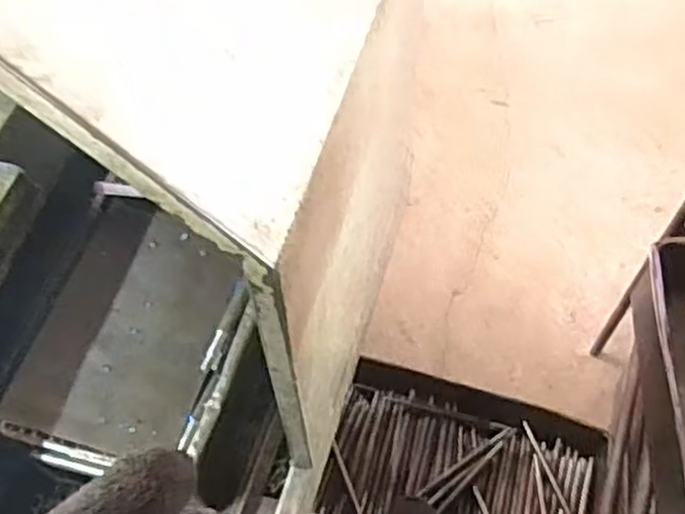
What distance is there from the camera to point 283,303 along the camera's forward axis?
1.544 ft

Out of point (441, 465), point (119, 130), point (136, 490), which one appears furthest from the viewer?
point (441, 465)

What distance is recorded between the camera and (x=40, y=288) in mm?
834

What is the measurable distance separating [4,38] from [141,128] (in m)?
0.07

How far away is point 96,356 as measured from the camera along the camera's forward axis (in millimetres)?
793

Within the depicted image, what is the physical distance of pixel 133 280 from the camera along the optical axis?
0.84 meters

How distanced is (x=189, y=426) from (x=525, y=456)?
0.89 metres

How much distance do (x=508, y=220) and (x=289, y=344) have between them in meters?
1.56

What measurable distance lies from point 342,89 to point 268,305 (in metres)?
0.15

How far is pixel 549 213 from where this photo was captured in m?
2.01

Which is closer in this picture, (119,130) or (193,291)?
(119,130)

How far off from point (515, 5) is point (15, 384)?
2.17m

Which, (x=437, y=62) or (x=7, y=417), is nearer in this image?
(x=7, y=417)

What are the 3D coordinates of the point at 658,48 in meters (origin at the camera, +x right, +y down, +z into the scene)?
(0.980, -0.645, 2.376)

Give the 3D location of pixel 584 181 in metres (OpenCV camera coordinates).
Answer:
(0.656, -0.203, 2.061)

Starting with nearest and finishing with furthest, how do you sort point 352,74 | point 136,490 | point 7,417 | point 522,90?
point 136,490 < point 352,74 < point 7,417 < point 522,90

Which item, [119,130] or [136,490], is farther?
[119,130]

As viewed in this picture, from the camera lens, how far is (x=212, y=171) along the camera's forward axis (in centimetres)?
42.0

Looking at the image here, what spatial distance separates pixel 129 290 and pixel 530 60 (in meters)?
1.86

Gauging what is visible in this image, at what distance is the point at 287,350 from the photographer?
1.675 feet

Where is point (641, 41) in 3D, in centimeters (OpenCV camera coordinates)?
(93.6, -67.1, 239.9)

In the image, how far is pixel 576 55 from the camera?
2.38m

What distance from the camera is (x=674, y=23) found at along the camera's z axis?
243.3 centimetres
